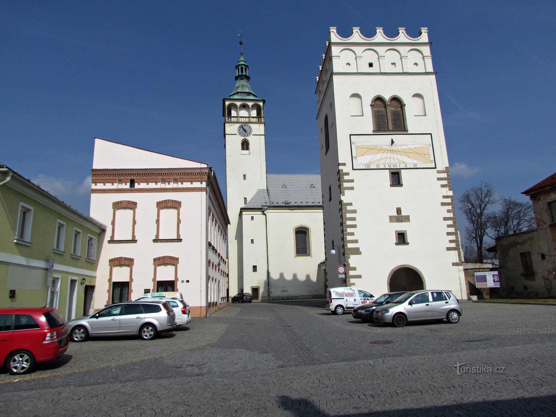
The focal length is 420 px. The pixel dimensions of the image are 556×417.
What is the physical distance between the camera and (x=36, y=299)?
1610 cm

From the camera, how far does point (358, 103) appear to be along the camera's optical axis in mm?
29778

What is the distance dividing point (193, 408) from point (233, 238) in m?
49.2

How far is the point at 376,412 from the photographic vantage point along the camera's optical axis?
5757 millimetres

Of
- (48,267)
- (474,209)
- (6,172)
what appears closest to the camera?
(6,172)

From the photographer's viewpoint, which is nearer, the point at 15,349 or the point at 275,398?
the point at 275,398

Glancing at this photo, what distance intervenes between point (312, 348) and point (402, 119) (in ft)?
72.6

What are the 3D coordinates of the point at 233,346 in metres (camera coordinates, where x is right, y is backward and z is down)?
(-1.33, -12.61, 4.10)

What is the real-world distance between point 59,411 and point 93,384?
5.87 ft

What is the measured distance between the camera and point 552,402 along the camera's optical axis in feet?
19.0

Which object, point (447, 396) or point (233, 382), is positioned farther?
point (233, 382)

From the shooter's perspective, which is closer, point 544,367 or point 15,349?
point 544,367

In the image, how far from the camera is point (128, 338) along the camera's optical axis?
15136mm

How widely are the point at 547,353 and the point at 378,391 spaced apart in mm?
4672

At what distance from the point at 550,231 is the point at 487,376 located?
1020 inches

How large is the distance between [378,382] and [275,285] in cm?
4470

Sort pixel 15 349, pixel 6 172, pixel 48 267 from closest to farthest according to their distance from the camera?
pixel 15 349, pixel 6 172, pixel 48 267

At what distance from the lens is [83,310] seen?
21381 millimetres

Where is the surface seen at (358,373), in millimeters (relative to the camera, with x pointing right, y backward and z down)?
(1524, -8030, 3134)

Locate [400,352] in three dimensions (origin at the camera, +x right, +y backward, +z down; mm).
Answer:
(2938, -10147, 3453)

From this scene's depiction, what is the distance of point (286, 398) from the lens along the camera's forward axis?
21.6ft

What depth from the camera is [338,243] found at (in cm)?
2903

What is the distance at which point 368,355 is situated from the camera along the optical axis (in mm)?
9881
